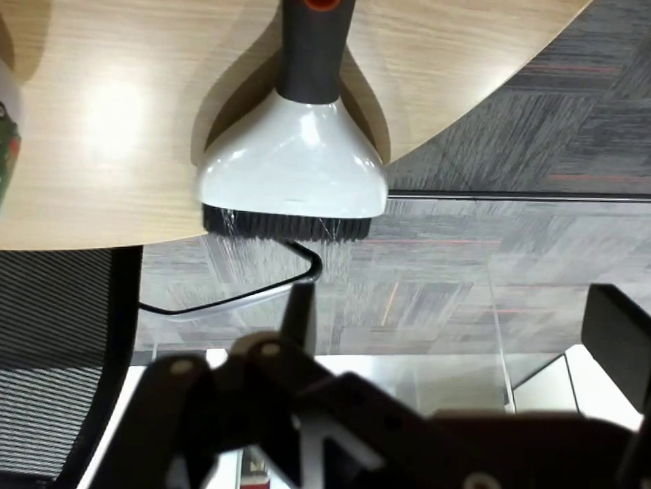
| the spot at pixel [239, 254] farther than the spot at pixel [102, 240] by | 1.7 m |
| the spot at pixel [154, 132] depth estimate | 0.4 m |
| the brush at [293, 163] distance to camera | 0.3 m |
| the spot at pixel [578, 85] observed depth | 1.3 m |
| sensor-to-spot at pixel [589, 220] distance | 1.9 m |
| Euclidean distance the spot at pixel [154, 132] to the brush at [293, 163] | 0.1 m |
